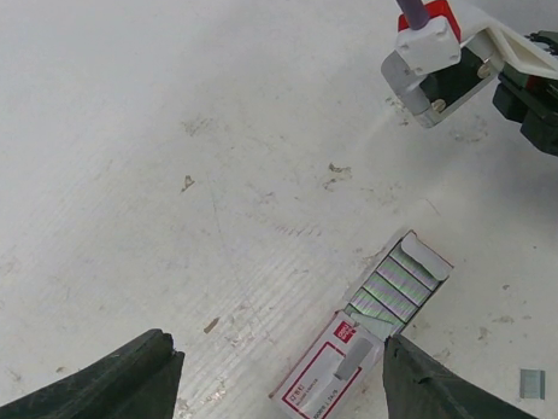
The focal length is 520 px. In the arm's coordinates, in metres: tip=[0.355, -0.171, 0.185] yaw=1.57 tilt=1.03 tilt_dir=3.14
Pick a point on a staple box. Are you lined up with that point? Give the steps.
Staple box: pixel (332, 371)
Going straight down, the gripper lands at: (288, 350)
Offset right in the image ≈ 0.026 m
Offset up in the image ≈ -0.012 m
Image right, in the arm's axes = (cos(yaw), sin(yaw)) = (cos(1.57), sin(1.57)) = (0.001, 1.000)
Image up, in the arm's axes = (-sin(yaw), cos(yaw)) = (-1.000, 0.001)
Move = offset right × image right + offset up × image up = 0.026 × (0.001, 1.000) + (-0.012) × (-1.000, 0.001) = (0.012, 0.026) m
Goal = tip + move = (0.355, -0.171) + (0.012, 0.026) = (0.367, -0.145) m
Length of the move = √(0.012² + 0.026²) = 0.029 m
Lined up (within 0.02 m)? 0.029 ≥ 0.02, so no
